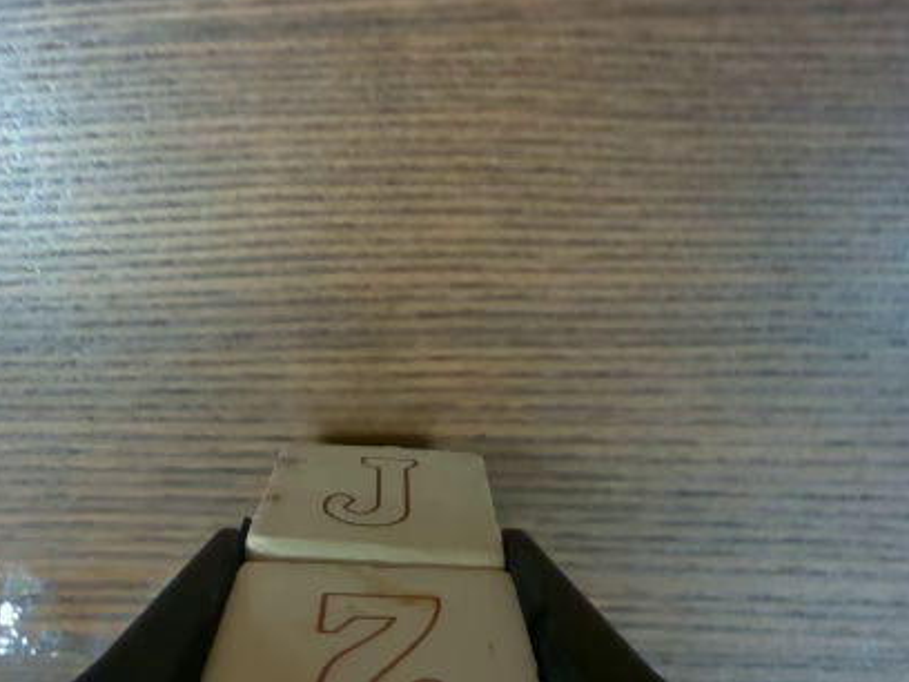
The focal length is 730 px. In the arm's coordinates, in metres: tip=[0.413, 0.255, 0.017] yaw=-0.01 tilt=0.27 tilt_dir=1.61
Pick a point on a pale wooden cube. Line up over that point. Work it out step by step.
Pale wooden cube: at (341, 634)
Where the gripper would land: (373, 481)
Offset right in the picture ≈ -0.002 m
Offset up in the picture ≈ 0.007 m (measured in the arm's xy plane; from this camera angle, the point appears below the landing spot)
Picture right, in the arm's axes = (cos(yaw), sin(yaw)) = (cos(-0.01), sin(-0.01)) = (1.000, -0.010)
Picture up, in the arm's axes = (-sin(yaw), cos(yaw)) = (0.010, 1.000)
Move = offset right × picture right + offset up × picture up = -0.002 × (1.000, -0.010) + 0.007 × (0.010, 1.000) = (-0.002, 0.007) m
Goal = tip + move = (0.413, 0.255) + (-0.002, 0.007) = (0.411, 0.262) m
Length of the move = √((-0.002)² + 0.007²) = 0.007 m
Lined up to begin with (within 0.02 m)? 0.007 < 0.02, so yes
